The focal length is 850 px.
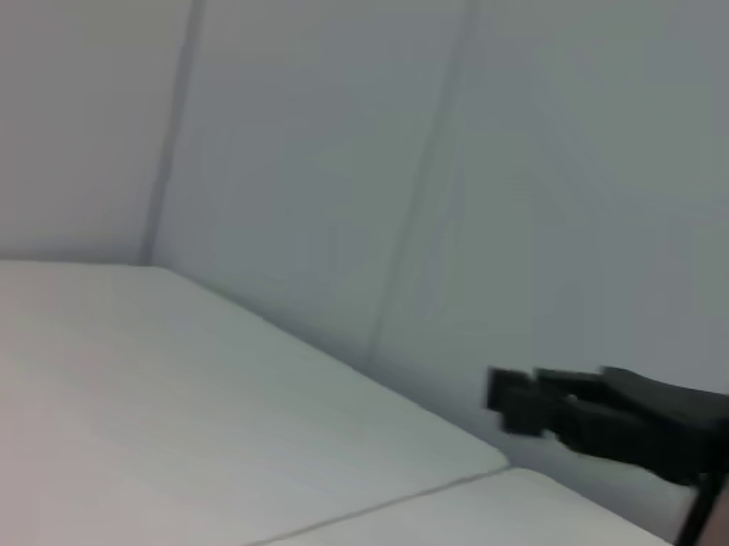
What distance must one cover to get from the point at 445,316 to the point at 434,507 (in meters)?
0.30

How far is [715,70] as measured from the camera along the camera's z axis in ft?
2.67

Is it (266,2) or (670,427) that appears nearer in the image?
(670,427)

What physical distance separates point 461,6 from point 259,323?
431 mm

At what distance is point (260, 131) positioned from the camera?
3.544 ft

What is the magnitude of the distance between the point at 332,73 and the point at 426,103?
0.13 meters

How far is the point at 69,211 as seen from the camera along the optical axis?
1055 mm

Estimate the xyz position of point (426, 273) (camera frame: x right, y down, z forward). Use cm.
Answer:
(7.0, 0.0, 96.7)

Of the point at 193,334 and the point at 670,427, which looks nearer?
the point at 670,427

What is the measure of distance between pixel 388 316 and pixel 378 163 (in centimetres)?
17.8

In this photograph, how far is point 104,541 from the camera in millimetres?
510

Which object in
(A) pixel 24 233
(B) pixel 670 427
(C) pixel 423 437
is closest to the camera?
(B) pixel 670 427

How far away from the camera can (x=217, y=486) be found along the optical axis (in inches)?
24.26

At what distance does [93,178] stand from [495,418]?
1.875ft

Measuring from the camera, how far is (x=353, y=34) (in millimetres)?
1009

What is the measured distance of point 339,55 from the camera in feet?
3.34

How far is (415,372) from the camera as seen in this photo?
976mm

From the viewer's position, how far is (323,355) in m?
1.00

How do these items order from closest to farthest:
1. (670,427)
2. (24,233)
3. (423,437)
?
1. (670,427)
2. (423,437)
3. (24,233)

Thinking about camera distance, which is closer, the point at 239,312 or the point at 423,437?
the point at 423,437

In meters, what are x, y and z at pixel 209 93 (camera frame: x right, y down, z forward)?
(-0.201, -0.234, 1.119)

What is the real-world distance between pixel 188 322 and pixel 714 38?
23.69 inches

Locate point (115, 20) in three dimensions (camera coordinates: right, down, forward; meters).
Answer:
(-0.295, -0.301, 1.028)
